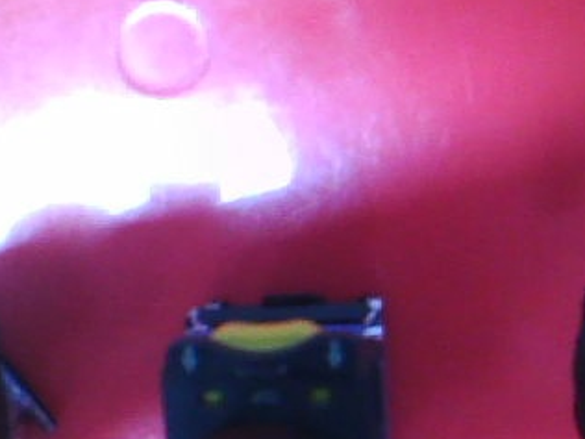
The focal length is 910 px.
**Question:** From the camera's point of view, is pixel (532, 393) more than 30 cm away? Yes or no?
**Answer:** No.

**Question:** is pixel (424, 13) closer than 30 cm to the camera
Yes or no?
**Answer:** Yes.

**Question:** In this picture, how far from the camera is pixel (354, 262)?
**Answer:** 15.0 cm.

